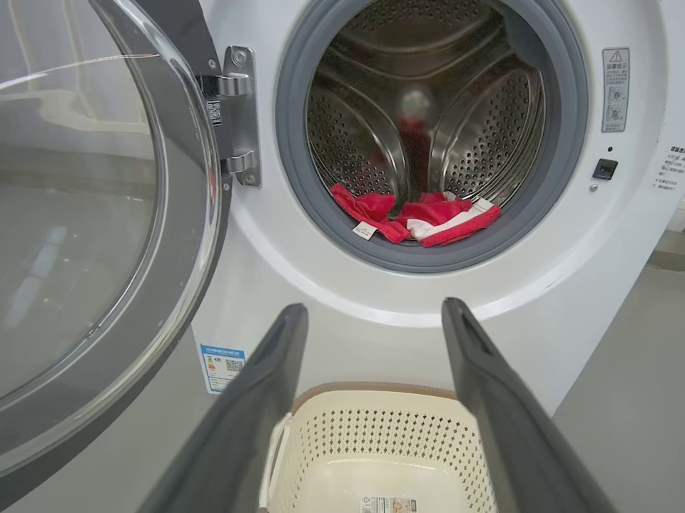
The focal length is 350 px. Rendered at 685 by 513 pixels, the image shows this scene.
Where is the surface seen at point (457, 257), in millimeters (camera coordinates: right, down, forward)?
(140, 2, 416)

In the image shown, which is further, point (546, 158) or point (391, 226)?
point (391, 226)

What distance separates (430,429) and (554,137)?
41.4 centimetres

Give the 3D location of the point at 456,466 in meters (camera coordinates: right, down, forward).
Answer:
(0.164, 0.304, 0.492)

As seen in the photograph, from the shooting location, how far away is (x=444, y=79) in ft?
1.851

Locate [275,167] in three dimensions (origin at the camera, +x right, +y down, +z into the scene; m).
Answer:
(-0.073, -0.097, 0.390)

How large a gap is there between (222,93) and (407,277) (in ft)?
0.940

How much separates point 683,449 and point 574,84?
659mm

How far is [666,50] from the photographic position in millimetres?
263

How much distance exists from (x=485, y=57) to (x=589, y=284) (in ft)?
1.274

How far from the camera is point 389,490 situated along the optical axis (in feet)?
1.568

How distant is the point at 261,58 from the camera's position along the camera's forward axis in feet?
1.095

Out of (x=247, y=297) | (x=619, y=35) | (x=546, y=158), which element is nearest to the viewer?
(x=619, y=35)

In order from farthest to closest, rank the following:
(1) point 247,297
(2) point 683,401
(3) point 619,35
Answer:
(2) point 683,401
(1) point 247,297
(3) point 619,35

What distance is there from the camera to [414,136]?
637 mm

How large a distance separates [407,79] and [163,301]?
1.694 ft

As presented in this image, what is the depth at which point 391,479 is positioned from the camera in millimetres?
491

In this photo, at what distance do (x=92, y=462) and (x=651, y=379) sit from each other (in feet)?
3.269

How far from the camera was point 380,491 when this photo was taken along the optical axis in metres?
0.477

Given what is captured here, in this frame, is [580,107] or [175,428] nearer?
[580,107]

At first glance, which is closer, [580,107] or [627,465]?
[580,107]

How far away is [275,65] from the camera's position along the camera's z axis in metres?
0.336

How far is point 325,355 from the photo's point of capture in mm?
510
